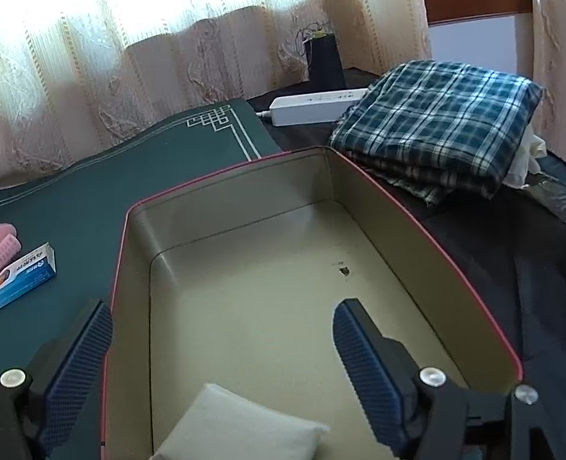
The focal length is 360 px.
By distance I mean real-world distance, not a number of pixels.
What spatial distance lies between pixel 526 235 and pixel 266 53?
504mm

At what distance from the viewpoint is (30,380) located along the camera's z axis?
2.58 inches

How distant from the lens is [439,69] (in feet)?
1.130

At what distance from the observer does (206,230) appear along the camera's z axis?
1.020 ft

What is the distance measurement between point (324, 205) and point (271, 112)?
222 millimetres

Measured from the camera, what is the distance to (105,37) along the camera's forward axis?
43.8 centimetres

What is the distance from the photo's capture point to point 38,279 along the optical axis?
303mm

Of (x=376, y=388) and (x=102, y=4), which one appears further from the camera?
(x=102, y=4)

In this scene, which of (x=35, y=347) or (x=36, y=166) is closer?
(x=35, y=347)

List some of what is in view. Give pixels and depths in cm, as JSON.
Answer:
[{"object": "white packet", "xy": [241, 443], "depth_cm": 15.2}, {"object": "folded plaid cloth", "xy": [441, 120], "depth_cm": 29.1}, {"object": "tin", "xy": [437, 278], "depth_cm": 18.3}, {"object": "white power strip", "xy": [317, 103], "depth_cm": 46.1}]

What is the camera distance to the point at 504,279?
220 millimetres

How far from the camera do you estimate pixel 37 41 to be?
388mm

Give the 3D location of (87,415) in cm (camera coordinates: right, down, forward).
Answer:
(-12.4, 12.8, 19.2)

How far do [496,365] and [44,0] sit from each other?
0.631 m

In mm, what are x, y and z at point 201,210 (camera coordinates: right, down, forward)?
(-69, -16, 299)

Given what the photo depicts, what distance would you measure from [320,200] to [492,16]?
84.5 centimetres

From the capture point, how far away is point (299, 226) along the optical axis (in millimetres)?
306

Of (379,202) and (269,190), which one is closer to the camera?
(379,202)
